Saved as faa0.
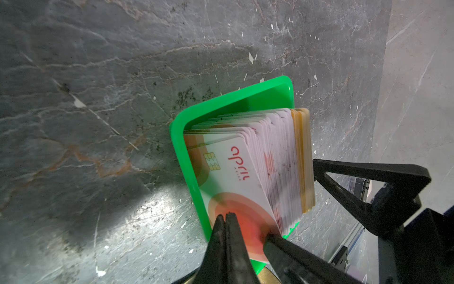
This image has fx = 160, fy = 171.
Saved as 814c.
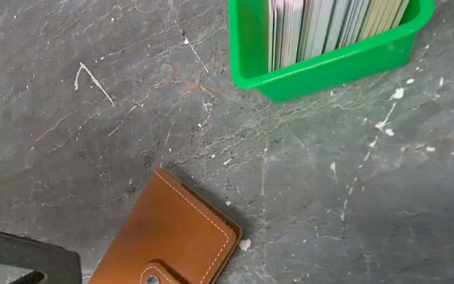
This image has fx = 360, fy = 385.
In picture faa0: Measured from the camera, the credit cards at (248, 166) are 8.3 centimeters away.
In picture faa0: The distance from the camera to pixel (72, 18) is 7.6 centimeters.
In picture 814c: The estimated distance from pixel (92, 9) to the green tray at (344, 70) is 26.1 centimeters.
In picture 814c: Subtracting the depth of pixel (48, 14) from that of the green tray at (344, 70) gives -20.2 centimeters.
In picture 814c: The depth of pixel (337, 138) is 20.7 centimeters.
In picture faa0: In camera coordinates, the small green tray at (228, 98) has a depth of 8.7 centimeters.
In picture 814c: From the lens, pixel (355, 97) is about 21.0 centimeters away.
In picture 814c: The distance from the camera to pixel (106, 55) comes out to 33.2 centimeters.
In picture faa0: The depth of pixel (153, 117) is 10.3 centimeters.
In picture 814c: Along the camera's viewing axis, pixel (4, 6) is 45.7 centimeters out.
